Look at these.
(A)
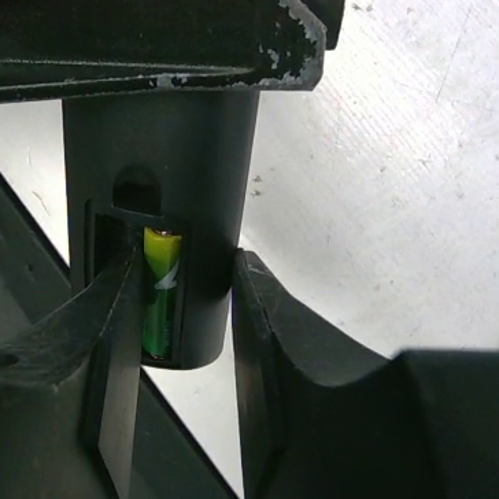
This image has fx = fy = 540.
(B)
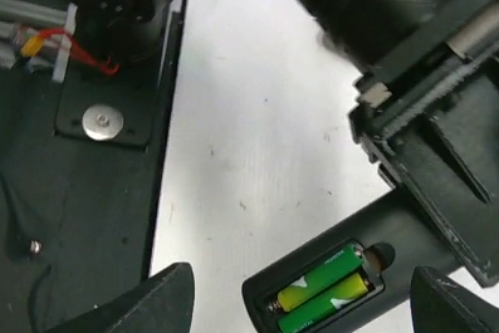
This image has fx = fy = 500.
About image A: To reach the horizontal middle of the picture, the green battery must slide right.
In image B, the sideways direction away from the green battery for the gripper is left.
